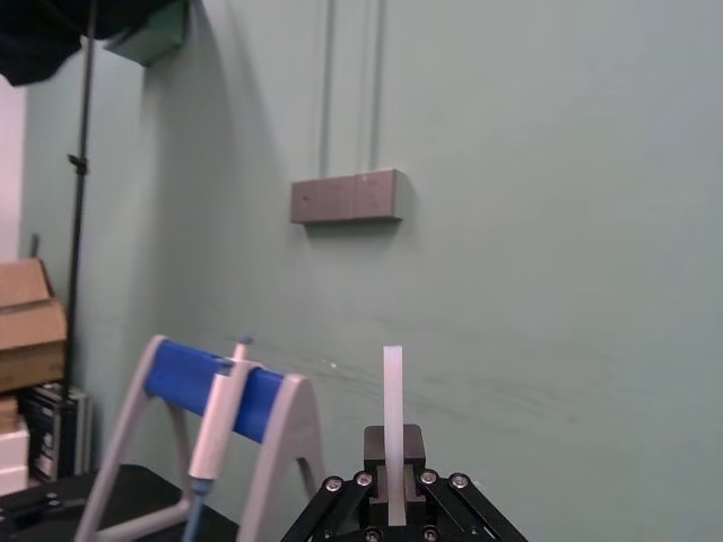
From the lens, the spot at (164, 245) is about 51.9 inches away.
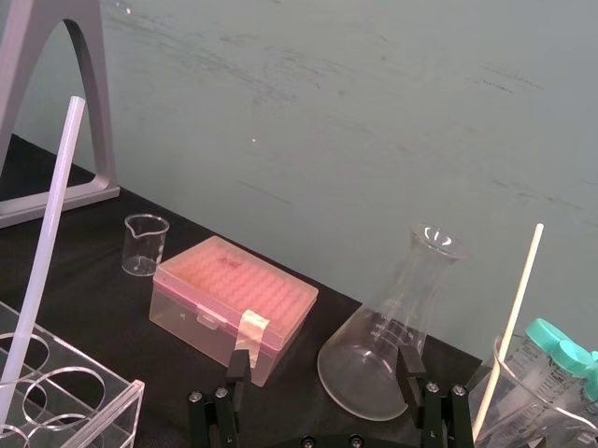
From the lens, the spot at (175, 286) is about 11.2 inches away.
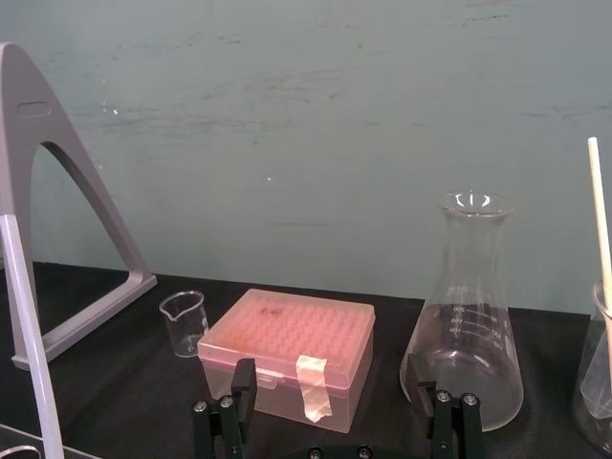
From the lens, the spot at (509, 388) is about 10.1 inches away.
